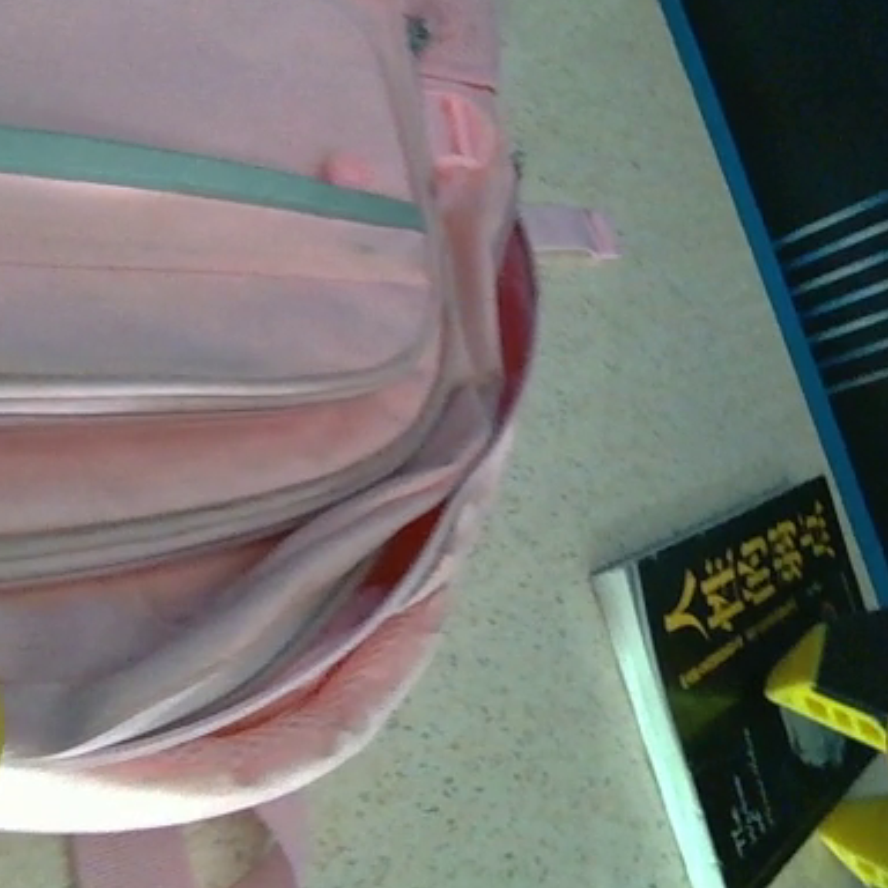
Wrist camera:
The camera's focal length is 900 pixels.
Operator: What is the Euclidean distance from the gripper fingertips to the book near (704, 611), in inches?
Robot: 13.2 inches
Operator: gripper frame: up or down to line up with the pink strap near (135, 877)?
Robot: Down
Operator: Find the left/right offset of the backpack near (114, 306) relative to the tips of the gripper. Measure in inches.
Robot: Left 2.8 inches
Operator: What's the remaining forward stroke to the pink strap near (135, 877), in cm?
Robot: 7.2 centimetres
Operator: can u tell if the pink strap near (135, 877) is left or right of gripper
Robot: Left
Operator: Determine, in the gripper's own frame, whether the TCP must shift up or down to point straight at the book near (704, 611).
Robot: Down
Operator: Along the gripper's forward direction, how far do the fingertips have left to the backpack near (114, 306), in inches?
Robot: 4.3 inches
